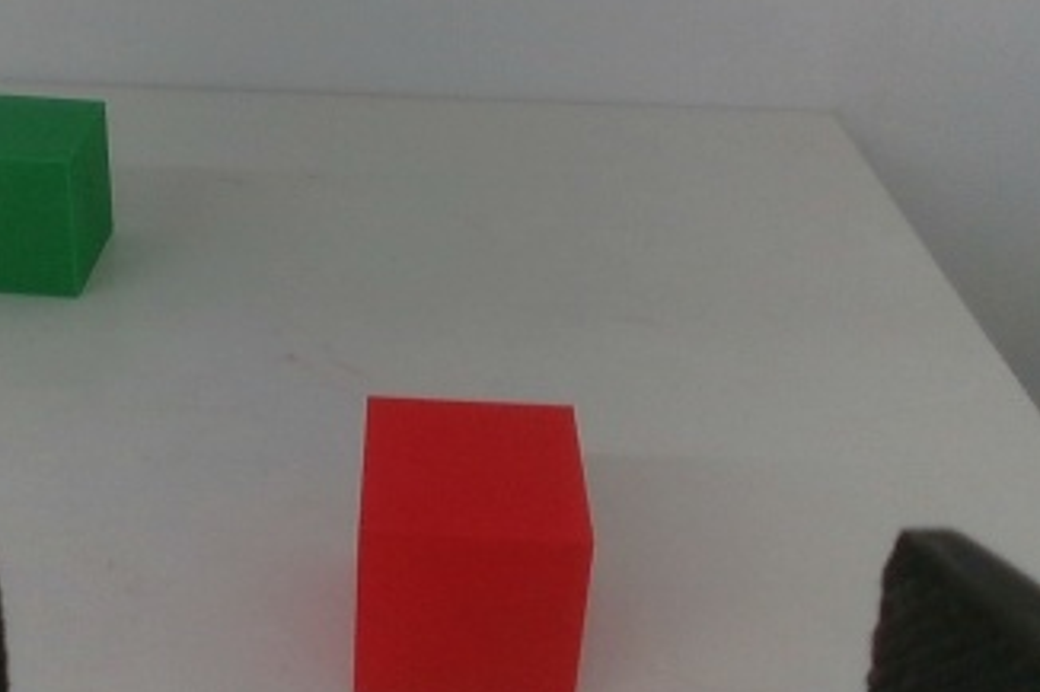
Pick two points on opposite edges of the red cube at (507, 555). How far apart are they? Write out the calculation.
Actual span ≈ 4.9 cm
Opposite edges: (357, 548), (590, 560)
Apparent span = √((590 - 357)² + (560 - 548)²) = 233 px
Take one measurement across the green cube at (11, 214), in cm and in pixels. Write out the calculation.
Actual span ≈ 6.9 cm
Opposite edges: (11, 97), (11, 294)
Apparent span = 294 - 97 = 197 px
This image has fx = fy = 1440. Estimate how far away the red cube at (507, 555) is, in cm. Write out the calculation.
Depth = focal length × actual span / apparent span = 1440 × 4.9 / 233 = 30.3 cm
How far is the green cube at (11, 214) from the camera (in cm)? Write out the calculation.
Depth = focal length × actual span / apparent span = 1440 × 6.9 / 197 = 50.4 cm
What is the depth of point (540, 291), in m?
0.502
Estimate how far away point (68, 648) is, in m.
0.340
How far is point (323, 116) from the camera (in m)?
0.619
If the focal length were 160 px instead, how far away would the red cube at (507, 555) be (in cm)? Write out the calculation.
Depth = focal length × actual span / apparent span = 160 × 4.9 / 233 = 3.4 cm
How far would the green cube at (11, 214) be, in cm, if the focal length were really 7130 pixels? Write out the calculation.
Depth = focal length × actual span / apparent span = 7130 × 6.9 / 197 = 249.7 cm
